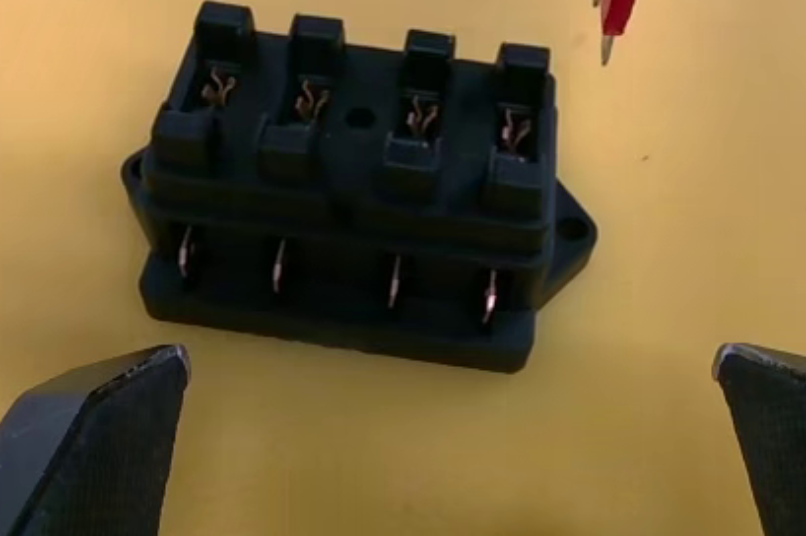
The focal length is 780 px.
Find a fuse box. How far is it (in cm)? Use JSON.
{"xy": [357, 215], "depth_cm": 12.2}
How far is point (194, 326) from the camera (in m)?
0.137
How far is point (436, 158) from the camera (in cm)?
11.7
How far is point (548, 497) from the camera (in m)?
0.120
